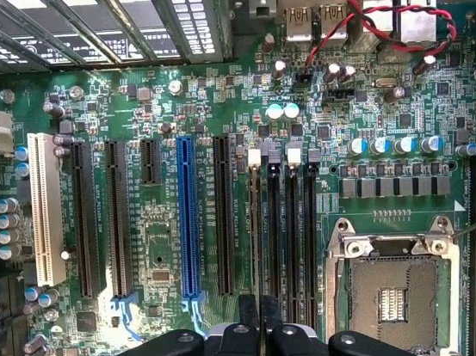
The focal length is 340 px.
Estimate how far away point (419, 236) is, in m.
0.192
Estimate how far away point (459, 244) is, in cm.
19.4
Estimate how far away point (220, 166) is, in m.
0.189
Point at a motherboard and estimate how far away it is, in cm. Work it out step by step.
Pixel: (181, 189)
Opposite edges: (15, 210), (469, 196)
Apparent size = √((469 − 15)² + (210 − 196)²) = 454 px
Physical size ≈ 26.8 cm
Depth = focal length × physical size / apparent size = 340 × 26.8 / 454 = 20.1 cm
